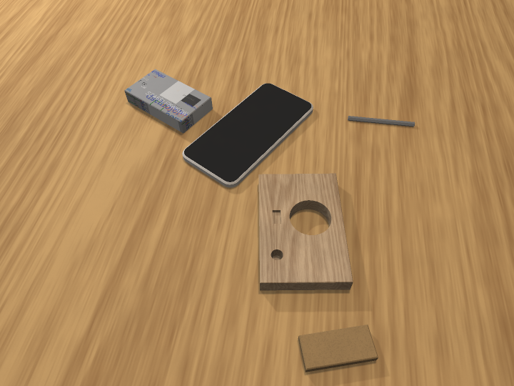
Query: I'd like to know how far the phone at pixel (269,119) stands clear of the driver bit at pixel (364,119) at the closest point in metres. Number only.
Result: 0.04
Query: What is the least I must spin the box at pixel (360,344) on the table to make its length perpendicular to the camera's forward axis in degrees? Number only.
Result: 9
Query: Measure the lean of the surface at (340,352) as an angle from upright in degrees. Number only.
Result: 90
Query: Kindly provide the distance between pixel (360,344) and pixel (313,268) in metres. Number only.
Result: 0.07
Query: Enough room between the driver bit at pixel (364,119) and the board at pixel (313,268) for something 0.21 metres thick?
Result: no
